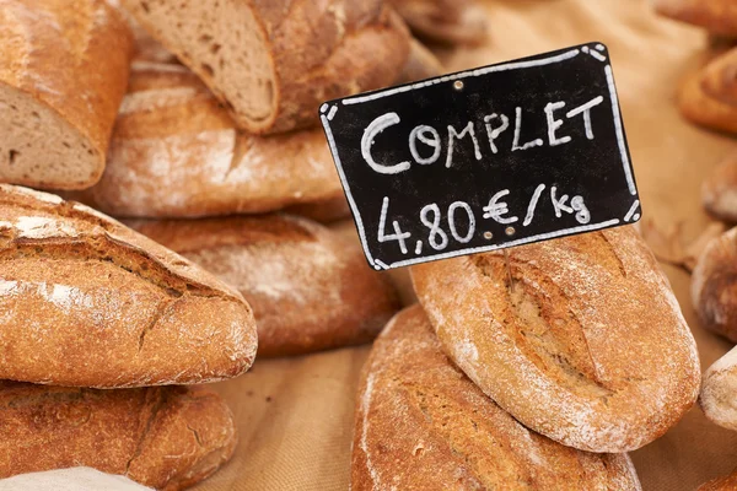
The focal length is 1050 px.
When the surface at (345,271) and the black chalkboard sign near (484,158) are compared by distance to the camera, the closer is the black chalkboard sign near (484,158).
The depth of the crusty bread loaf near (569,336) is 21.5 in.
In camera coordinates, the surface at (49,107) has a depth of 24.6 in.
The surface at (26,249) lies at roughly 21.8 in from the camera.
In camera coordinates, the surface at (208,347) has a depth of 21.9 in.
